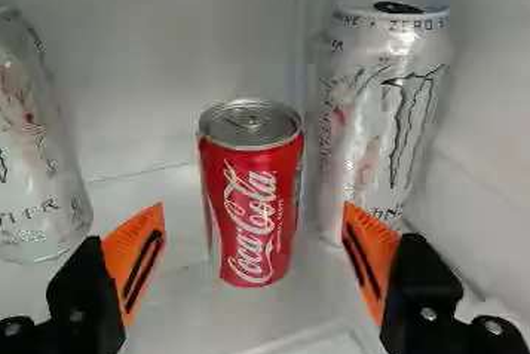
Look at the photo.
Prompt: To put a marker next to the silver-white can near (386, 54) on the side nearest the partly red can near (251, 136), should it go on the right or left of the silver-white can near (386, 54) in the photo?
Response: Left

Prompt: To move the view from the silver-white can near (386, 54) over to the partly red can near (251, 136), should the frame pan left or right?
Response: Left

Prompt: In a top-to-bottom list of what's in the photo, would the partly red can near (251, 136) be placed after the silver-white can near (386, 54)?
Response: Yes

